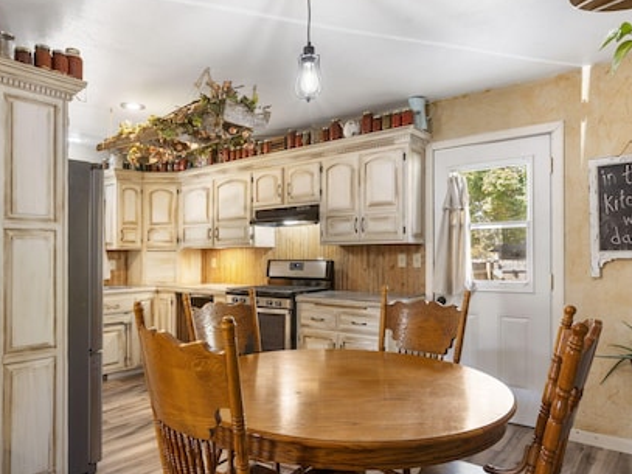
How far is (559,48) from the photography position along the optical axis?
10.3 ft

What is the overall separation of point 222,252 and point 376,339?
101 inches

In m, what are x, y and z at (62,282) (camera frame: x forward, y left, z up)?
(2.52, 1.38, -0.25)

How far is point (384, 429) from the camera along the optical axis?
1298 mm

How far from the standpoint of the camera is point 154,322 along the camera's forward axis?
5212mm

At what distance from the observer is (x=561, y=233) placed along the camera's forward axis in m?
3.47

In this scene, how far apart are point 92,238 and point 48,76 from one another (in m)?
0.89

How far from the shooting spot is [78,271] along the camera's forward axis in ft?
8.67

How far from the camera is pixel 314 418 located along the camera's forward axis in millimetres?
1368

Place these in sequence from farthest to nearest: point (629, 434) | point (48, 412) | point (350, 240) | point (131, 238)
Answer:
point (131, 238)
point (350, 240)
point (629, 434)
point (48, 412)

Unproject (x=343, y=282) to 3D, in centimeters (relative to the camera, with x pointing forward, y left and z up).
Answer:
(464, -26, -44)

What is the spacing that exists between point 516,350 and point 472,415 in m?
2.41

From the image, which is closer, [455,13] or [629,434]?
[455,13]

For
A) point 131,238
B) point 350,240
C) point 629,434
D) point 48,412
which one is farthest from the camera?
point 131,238

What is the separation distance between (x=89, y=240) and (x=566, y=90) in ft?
10.8

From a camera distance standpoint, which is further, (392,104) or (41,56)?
(392,104)

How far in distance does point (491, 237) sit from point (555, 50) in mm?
1331

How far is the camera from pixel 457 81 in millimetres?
3646

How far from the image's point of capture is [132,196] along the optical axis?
5.31m

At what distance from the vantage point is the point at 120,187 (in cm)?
520

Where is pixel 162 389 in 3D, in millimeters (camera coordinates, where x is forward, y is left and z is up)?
(1226, 407, -402)

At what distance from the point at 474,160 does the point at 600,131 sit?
2.72ft

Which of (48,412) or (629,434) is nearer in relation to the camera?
(48,412)
